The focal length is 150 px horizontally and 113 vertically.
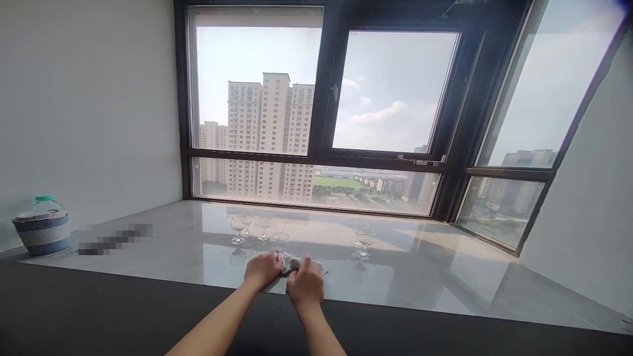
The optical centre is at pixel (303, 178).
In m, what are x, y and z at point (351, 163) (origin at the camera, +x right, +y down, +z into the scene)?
(0.380, -0.156, 1.213)

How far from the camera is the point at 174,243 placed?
0.598 meters

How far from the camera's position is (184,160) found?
42.33 inches

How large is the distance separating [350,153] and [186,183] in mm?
1273

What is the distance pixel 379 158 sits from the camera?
1210 millimetres

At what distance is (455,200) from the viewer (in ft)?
3.168

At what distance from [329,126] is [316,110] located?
143 mm

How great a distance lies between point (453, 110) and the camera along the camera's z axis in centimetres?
87.9

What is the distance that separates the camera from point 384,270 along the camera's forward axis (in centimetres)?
118.3

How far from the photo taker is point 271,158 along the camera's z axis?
124.7 centimetres

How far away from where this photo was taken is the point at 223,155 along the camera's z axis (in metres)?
1.366

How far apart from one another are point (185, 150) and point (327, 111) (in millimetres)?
994

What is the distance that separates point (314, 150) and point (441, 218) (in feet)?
3.345

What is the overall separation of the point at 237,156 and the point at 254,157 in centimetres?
17.4

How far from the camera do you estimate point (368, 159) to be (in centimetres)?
121.2

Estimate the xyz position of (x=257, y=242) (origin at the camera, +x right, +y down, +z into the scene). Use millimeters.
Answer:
(-204, 375, 675)

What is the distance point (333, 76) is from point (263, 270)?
1.213 metres

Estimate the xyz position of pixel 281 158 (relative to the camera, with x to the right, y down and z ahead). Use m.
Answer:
(-0.176, -0.215, 1.220)
